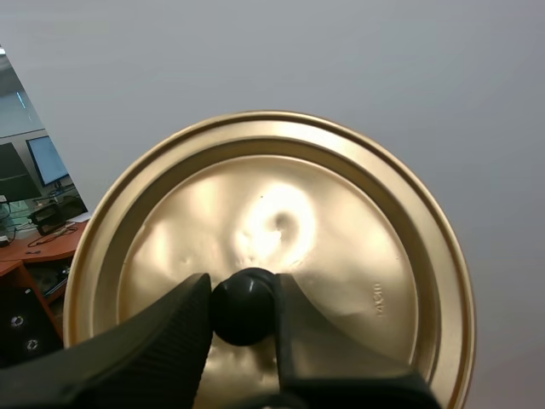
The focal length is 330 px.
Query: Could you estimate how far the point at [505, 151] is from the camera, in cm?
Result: 32.7 cm
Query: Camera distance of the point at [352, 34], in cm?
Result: 31.2 cm
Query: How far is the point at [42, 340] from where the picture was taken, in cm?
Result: 192.5 cm
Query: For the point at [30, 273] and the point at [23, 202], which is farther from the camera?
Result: the point at [23, 202]
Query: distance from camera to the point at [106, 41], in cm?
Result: 36.5 cm
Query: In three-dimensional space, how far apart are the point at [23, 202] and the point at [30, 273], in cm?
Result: 62.3 cm
